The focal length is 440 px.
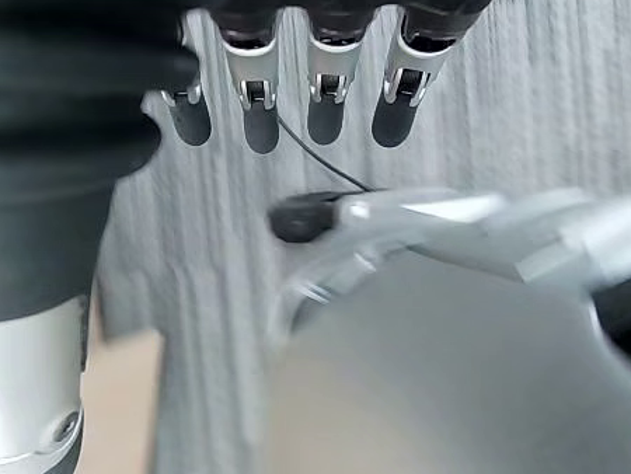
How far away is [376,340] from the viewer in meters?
0.185

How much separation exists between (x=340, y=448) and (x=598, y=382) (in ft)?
0.263

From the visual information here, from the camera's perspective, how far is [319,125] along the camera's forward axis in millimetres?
189

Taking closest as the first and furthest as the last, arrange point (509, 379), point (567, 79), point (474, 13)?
point (474, 13) → point (509, 379) → point (567, 79)

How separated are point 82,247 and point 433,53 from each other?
0.127 m

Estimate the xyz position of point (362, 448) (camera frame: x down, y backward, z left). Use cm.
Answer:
(6.9, -14.9, -1.5)

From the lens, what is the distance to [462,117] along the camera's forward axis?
0.622 metres

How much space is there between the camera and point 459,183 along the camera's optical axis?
2.053 ft

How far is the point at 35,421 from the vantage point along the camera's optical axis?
61 millimetres

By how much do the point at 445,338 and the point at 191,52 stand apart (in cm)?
14.7

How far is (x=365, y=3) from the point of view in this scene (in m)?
0.082

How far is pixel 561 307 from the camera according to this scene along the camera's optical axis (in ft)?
0.598

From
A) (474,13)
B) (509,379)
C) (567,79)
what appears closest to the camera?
(474,13)

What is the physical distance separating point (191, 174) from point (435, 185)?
0.344m

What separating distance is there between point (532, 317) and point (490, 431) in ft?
0.183

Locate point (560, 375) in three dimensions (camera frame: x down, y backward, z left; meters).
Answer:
(0.043, -0.151, -0.074)

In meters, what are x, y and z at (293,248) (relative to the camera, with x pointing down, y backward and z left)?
(0.017, -0.639, 0.032)

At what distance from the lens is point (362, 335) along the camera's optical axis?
0.622ft

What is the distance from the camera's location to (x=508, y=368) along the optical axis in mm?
158

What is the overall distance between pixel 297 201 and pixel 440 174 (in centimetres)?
19.2

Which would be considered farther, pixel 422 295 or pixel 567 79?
pixel 567 79
